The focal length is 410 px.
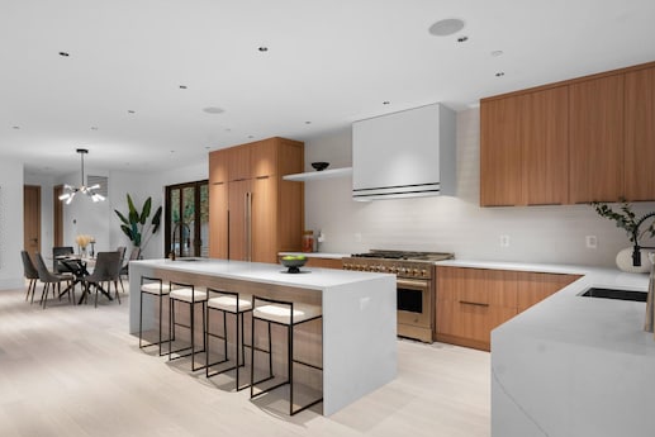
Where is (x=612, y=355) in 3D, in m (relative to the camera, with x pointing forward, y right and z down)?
(1.20, 0.80, 0.39)

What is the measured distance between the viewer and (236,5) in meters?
2.53

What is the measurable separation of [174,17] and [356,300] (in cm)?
229

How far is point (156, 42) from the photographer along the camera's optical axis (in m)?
2.98

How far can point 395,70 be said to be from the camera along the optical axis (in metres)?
3.65

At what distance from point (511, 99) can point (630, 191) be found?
4.47 ft

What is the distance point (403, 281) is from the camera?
15.0 feet

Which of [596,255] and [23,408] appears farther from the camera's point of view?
[596,255]

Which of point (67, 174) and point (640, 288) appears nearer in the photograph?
point (640, 288)

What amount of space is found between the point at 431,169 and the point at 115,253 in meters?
5.05

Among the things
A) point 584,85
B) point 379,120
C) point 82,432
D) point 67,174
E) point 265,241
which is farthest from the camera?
point 67,174

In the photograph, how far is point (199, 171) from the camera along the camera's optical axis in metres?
8.73

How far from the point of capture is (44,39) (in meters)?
2.86

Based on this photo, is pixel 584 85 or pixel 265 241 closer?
pixel 584 85

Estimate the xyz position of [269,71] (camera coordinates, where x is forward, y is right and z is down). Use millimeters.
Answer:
(3617, -519, -1291)

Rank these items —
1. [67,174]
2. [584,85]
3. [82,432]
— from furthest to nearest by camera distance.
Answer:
[67,174] → [584,85] → [82,432]

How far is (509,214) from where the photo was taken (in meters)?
4.55

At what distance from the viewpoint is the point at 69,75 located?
354 cm

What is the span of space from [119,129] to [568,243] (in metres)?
5.66

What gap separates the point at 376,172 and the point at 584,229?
2.22 metres

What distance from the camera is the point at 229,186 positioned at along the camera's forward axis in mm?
6705

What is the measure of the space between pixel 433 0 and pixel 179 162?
7057mm

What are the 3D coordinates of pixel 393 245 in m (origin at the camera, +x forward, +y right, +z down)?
(5.43, 0.85, 0.35)
